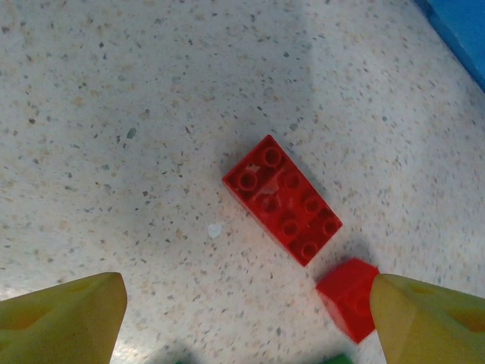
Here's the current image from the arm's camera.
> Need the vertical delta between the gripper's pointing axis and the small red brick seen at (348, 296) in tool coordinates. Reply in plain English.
0.052 metres down in the wrist view.
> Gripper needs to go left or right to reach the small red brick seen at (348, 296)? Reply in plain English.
Going by the photo, right.
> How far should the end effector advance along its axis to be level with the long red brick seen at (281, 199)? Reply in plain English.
0.057 metres along the approach axis.
